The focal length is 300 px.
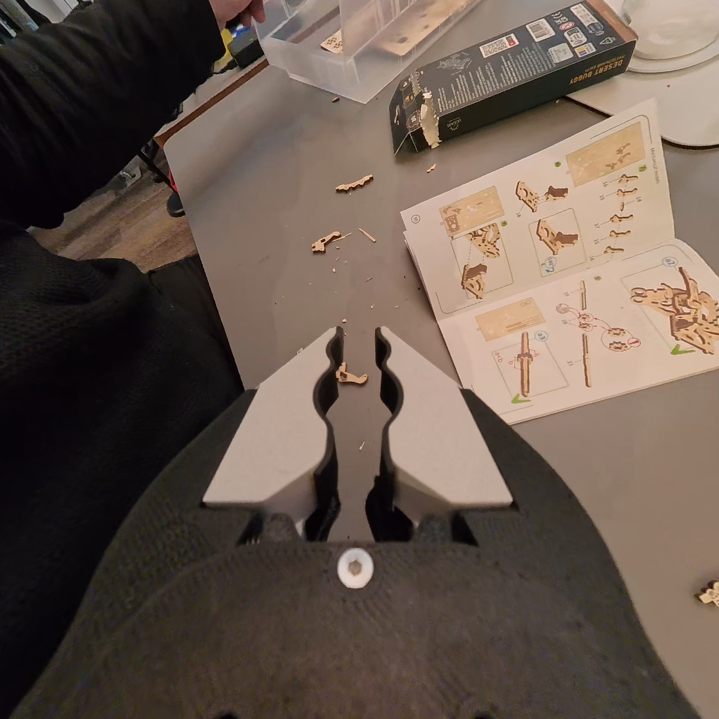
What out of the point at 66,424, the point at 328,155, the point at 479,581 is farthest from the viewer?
the point at 328,155

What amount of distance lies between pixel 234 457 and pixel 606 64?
404 mm

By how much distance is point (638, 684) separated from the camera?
0.133 feet

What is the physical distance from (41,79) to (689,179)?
0.532 meters

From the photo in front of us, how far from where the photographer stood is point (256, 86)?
491 mm

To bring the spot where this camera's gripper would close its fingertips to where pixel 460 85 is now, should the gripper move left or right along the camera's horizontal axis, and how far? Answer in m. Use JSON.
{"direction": "right", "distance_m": 0.096}

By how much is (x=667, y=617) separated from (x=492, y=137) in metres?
0.366

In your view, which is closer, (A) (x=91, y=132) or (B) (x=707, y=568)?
(B) (x=707, y=568)

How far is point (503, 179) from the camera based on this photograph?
21.1 cm

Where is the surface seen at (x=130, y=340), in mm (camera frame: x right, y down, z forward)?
(-165, -14, 218)

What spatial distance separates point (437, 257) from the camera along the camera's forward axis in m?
0.221

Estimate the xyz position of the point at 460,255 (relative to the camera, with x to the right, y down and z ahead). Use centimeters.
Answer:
(7.4, -7.5, 22.0)

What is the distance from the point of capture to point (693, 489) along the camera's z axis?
0.155 m

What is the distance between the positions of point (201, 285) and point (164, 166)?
229.4 cm

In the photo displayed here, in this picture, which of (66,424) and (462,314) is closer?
(66,424)

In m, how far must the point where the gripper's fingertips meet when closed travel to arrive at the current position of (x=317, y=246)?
0.184

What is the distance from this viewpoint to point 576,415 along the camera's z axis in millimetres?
183

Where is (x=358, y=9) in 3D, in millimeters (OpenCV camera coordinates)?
(-1, -349, 301)

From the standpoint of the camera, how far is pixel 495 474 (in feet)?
0.227

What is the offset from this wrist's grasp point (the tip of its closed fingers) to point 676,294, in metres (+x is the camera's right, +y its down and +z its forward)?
(0.198, -0.026, 0.037)

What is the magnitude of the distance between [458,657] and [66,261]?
1.012 ft

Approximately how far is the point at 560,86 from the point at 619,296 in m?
0.212

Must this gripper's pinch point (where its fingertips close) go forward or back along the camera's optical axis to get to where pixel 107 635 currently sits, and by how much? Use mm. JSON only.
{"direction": "back", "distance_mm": 107}

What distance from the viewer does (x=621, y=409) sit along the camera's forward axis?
0.581 feet

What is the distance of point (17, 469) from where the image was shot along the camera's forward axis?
0.149 metres

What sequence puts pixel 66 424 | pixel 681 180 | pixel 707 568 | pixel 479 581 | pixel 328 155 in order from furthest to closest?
1. pixel 328 155
2. pixel 681 180
3. pixel 66 424
4. pixel 707 568
5. pixel 479 581

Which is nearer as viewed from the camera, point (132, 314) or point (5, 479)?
point (5, 479)
